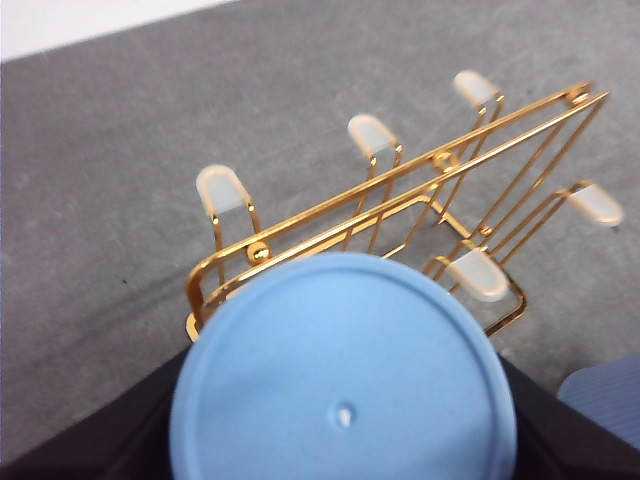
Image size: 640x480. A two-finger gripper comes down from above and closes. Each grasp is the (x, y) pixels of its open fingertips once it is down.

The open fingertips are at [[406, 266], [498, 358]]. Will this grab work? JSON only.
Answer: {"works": true}

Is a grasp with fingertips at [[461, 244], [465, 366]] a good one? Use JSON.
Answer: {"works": true}

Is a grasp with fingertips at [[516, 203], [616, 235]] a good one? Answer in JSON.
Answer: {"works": true}

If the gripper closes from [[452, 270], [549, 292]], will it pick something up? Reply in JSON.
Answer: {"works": false, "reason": "misses"}

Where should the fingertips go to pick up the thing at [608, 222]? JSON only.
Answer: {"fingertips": [[519, 199], [610, 227]]}

